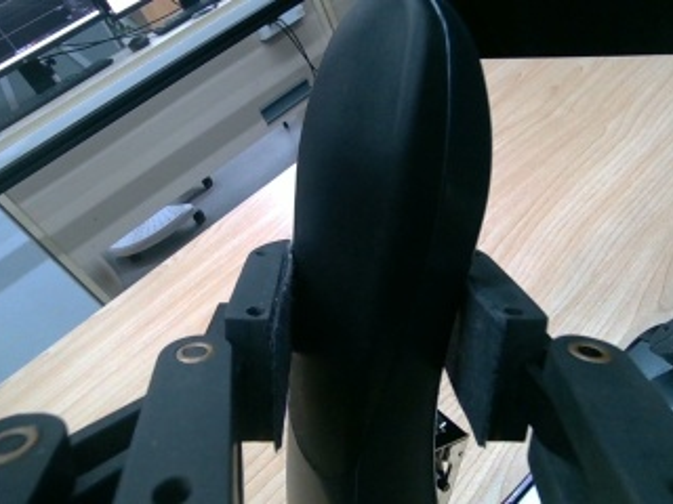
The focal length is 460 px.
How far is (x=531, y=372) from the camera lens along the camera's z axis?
0.073 meters

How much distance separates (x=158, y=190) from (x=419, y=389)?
1547mm

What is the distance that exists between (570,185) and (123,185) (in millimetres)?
1362

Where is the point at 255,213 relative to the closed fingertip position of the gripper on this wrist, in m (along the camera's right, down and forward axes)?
(-0.106, -0.056, 0.450)

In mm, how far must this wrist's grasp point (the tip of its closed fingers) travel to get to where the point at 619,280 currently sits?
251

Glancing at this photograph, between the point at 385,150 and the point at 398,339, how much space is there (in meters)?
0.032

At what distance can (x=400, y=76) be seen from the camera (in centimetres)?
7.1

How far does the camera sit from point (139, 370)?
422mm

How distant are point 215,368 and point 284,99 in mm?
1677

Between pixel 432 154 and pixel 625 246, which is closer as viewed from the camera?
pixel 432 154

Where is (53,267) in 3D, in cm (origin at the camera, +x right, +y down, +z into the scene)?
(-84.3, 4.7, 131.8)

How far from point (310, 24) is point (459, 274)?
1.653m

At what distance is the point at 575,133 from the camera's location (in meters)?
0.428

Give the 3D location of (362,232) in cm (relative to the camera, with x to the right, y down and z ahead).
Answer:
(0.4, -0.3, 7.8)

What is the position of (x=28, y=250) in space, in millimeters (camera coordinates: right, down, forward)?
(-886, -3, 1267)

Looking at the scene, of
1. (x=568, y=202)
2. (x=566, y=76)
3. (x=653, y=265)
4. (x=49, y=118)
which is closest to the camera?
(x=653, y=265)

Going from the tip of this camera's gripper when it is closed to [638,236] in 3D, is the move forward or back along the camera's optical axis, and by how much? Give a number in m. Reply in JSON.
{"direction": "forward", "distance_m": 0.201}

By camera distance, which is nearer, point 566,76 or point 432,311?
point 432,311

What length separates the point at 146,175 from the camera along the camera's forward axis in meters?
1.448

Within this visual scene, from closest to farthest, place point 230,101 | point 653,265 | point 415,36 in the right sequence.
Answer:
point 415,36
point 653,265
point 230,101

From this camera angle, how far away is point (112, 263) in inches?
78.50

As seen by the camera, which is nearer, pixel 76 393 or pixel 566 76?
pixel 76 393

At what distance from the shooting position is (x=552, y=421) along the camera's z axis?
67mm

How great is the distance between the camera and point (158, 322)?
1.548ft

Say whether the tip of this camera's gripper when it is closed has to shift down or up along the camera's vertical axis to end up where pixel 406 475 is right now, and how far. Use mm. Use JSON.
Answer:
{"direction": "down", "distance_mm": 37}

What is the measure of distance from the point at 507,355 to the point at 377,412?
25mm

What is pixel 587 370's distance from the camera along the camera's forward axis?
0.219 ft
